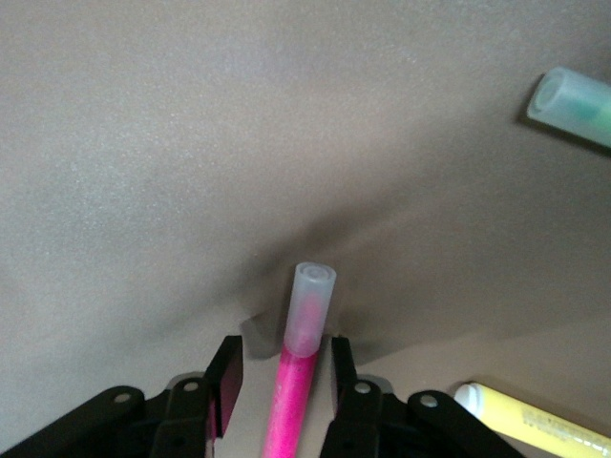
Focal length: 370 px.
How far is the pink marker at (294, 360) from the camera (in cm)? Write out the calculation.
True span ≈ 1.5 cm
Edge pixels: (280, 358), (315, 365)
Apparent span = √((315 - 280)² + (365 - 358)²) = 36 px
Distance from the camera = focal length × true span / apparent span = 370 × 1.5 / 36 = 15.4 cm
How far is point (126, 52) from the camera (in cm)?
12.5
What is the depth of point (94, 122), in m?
0.136
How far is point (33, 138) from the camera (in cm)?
14.0
